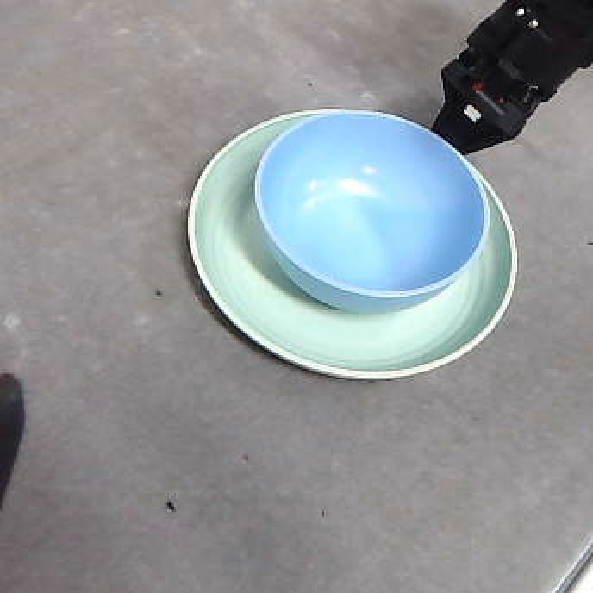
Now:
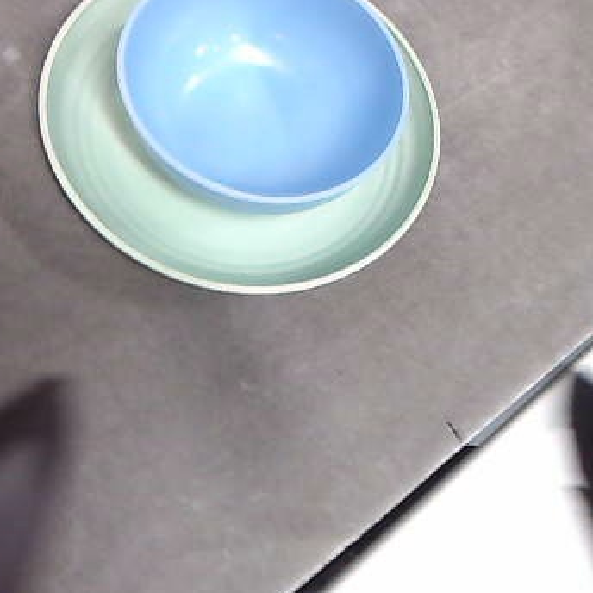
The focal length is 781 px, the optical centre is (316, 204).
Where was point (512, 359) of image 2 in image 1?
[530, 564]
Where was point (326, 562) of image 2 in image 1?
out of view
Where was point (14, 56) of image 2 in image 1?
[15, 322]
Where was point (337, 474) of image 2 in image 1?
out of view
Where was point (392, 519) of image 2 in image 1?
out of view
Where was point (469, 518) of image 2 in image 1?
out of view
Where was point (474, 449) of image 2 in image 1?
out of view
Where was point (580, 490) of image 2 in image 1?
on the gripper
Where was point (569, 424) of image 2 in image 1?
on the gripper
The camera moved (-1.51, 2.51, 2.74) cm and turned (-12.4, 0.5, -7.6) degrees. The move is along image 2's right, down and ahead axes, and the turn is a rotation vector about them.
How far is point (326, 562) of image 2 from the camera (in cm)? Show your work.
In image 1: out of view, so can't triangulate
Depth by eye ≈ 33.3 cm
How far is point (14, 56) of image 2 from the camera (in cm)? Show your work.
In image 1: (15, 322)
Lens distortion: small
Corrected for the turn = (15, 322) rotated by (12.4, -0.5, 7.6) degrees = (6, 111)
Parallax in y = 111 - 56 = 55 px
Pixels from centre = 111 - 204 = -93 px
Depth = (focal length × move down - pixels from centre × move ahead) / parallax = (781 × 2.51 - (-93) × 2.74) / 55 = (1960.31 - (-254.82)) / 55 = 2215.13 / 55 = 40.3 cm
